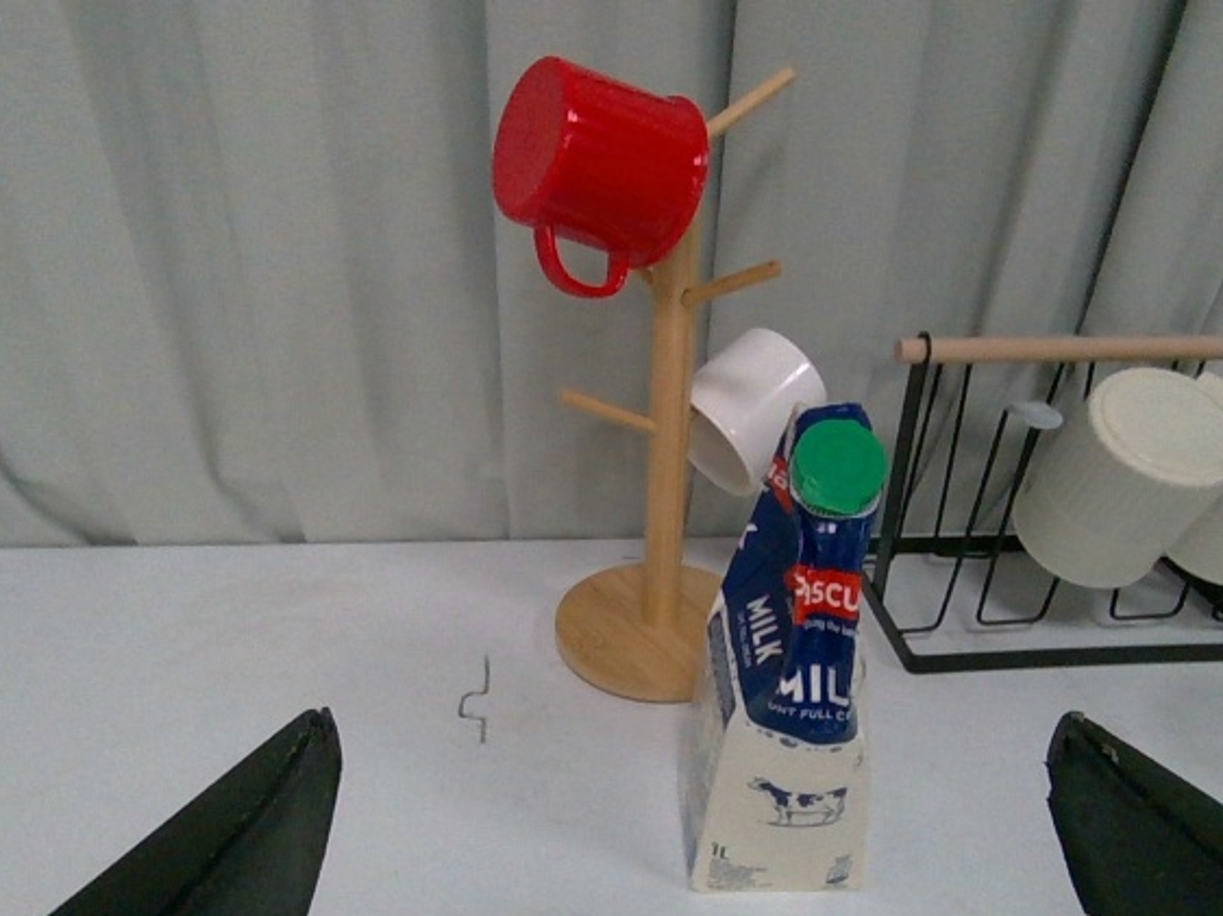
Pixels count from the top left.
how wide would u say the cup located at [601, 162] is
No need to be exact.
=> About 3 in
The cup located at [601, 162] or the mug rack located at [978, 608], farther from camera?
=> The mug rack
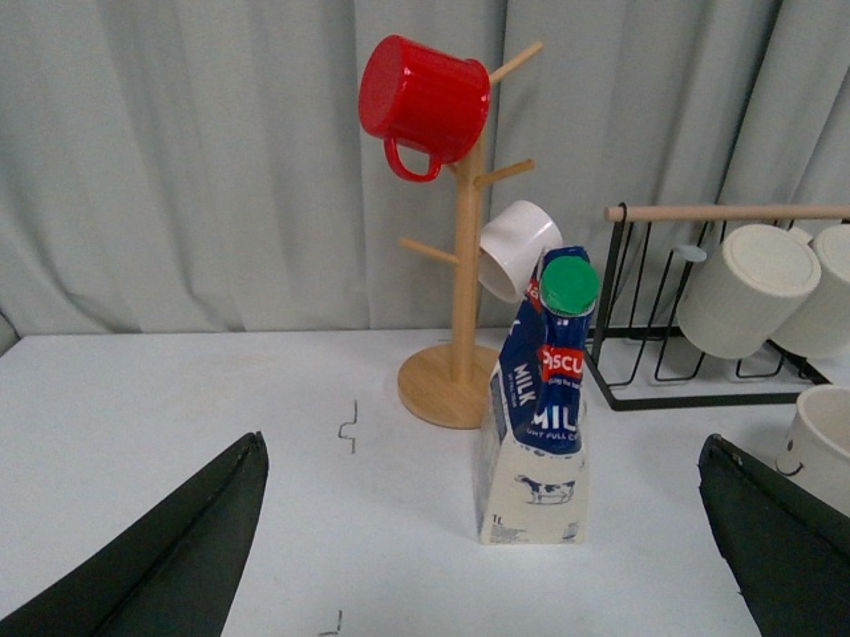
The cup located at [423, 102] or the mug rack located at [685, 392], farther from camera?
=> The mug rack
